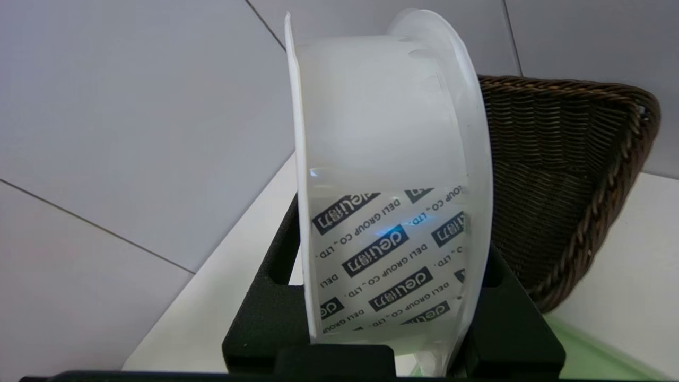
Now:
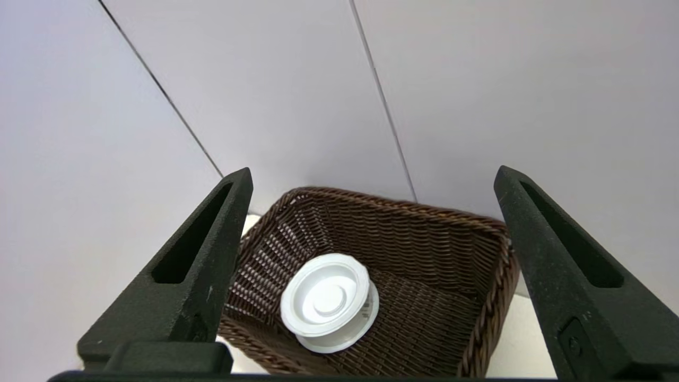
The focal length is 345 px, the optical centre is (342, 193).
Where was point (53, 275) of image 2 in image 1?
[181, 177]
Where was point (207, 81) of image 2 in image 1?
out of view
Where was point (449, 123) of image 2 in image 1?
out of view
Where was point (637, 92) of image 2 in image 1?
out of view
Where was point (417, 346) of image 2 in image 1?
[517, 225]
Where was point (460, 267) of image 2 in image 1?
[570, 144]
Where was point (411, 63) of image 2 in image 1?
out of view
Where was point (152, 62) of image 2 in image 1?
out of view
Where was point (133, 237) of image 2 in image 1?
[235, 141]
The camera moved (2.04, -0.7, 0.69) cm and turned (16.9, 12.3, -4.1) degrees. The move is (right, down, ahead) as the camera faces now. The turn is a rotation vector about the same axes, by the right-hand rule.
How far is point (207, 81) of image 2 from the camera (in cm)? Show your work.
Same point in image 1: out of view, so can't triangulate
Depth by eye ≈ 44.9 cm
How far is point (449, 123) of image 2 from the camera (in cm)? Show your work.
Same point in image 1: out of view, so can't triangulate
Depth by eye ≈ 27.1 cm
